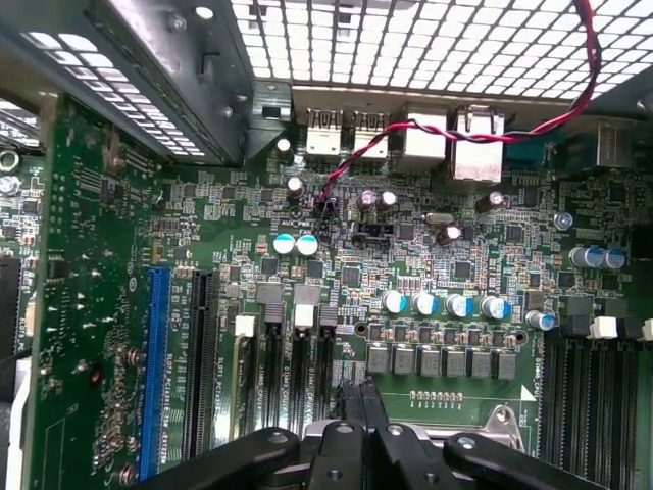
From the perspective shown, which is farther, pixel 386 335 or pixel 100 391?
pixel 386 335

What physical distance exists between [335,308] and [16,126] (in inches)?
4.86

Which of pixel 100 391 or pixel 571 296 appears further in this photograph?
pixel 571 296

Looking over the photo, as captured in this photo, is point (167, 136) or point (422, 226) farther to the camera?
point (422, 226)

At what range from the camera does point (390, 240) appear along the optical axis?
16.6 centimetres

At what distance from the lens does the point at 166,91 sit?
96mm

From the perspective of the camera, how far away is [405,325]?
16.5 centimetres

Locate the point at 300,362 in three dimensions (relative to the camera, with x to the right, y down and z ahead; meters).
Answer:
(-0.009, 0.043, 0.159)

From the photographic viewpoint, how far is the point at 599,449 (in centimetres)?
16.4

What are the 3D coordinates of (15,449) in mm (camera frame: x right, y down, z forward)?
(-71, 45, 92)

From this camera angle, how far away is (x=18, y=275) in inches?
6.33

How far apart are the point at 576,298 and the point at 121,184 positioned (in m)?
0.175

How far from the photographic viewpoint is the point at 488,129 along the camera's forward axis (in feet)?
0.452

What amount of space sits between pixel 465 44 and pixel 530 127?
6.5 centimetres

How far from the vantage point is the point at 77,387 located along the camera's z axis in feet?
0.351

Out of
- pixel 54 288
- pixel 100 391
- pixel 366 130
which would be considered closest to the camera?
pixel 54 288

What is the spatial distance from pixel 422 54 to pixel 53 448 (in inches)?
5.47

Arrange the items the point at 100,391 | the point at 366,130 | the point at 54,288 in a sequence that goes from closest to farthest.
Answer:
1. the point at 54,288
2. the point at 100,391
3. the point at 366,130

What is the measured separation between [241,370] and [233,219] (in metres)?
0.060

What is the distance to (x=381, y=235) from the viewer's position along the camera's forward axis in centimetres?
15.9

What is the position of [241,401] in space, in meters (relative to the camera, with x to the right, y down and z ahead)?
(-0.030, 0.053, 0.143)

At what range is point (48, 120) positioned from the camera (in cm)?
9.6

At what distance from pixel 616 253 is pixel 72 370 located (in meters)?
0.193
